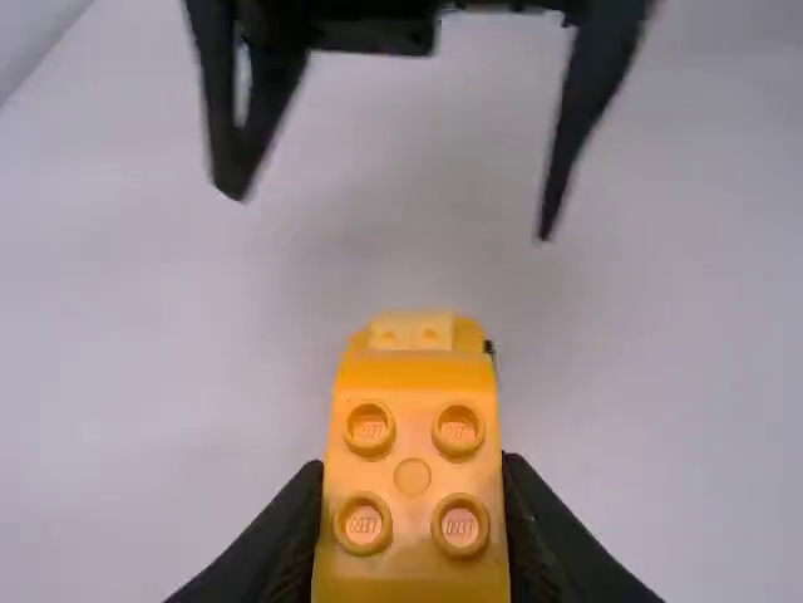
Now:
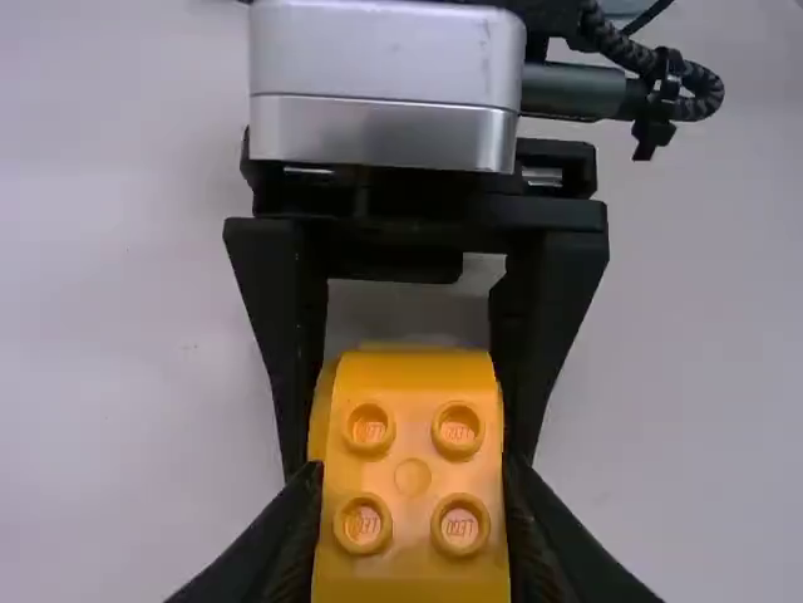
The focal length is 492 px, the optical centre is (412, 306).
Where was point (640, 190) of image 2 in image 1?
[617, 158]
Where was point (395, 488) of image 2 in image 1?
moved
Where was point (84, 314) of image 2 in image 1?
[174, 332]
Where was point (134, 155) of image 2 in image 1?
[189, 198]
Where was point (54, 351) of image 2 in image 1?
[158, 362]
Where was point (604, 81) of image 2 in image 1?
moved
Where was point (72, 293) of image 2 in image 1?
[162, 317]
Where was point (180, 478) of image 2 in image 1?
[261, 442]
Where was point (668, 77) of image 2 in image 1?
moved
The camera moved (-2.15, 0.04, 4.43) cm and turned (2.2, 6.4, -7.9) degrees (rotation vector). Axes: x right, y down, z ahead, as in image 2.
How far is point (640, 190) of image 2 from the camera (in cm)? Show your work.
In image 1: (617, 158)
Lens distortion: small
With the camera's turn undone = (617, 158) rotated by (-2.2, -6.4, 7.9) degrees = (570, 208)
Shift in x = 570 - 640 = -70 px
Pixels from centre = 570 - 412 = 158 px
Depth = (focal length * move right - pixels from centre * move ahead) / shift = (492 * (-2.15) - 158 * 4.43) / (-70) = (-1057.8 - 699.94) / (-70) = -1757.74 / (-70) = 25.1 cm
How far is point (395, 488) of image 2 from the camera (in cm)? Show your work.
In image 1: it moved, so can't triangulate
Estimated depth ~ 8.4 cm
